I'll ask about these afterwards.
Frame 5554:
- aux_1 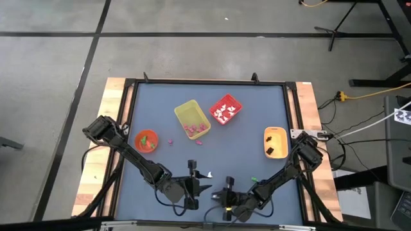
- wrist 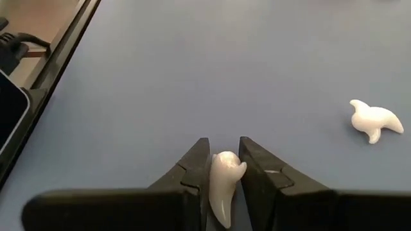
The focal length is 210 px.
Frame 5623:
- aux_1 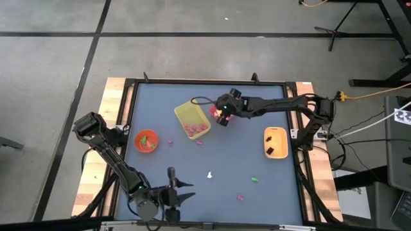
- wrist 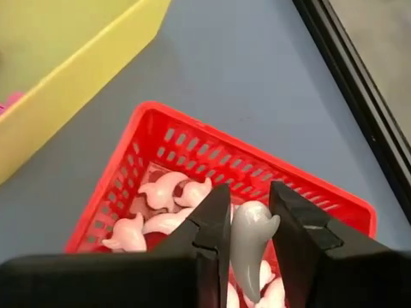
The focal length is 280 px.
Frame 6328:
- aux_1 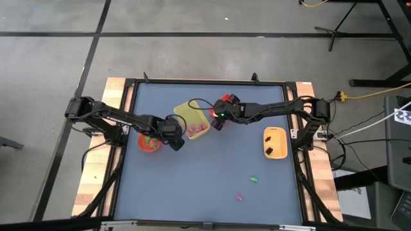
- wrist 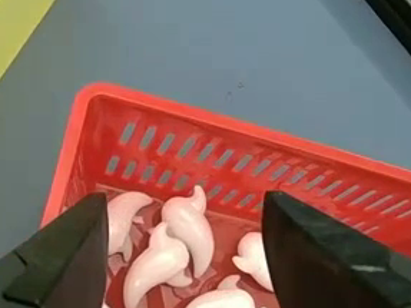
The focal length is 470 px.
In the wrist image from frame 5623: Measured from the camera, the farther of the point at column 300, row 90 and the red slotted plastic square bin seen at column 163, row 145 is the point at column 300, row 90.
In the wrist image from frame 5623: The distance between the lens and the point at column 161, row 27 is 8.7 inches.
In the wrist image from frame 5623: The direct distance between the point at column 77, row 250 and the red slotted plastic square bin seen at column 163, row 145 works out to 2.9 inches.
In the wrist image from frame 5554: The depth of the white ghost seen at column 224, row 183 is 3.7 inches.
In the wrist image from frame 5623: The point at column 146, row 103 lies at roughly 5.5 inches from the camera.
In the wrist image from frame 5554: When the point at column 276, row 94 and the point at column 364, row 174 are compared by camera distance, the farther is the point at column 276, row 94.
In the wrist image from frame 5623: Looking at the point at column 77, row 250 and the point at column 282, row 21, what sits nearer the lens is the point at column 77, row 250.
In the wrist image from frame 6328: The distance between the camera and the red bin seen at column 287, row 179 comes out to 6.9 inches.
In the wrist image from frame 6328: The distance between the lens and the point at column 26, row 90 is 7.4 inches.
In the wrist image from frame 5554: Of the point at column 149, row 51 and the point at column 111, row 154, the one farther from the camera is the point at column 149, row 51.
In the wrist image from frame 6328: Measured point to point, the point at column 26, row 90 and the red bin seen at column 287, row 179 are 4.4 inches apart.
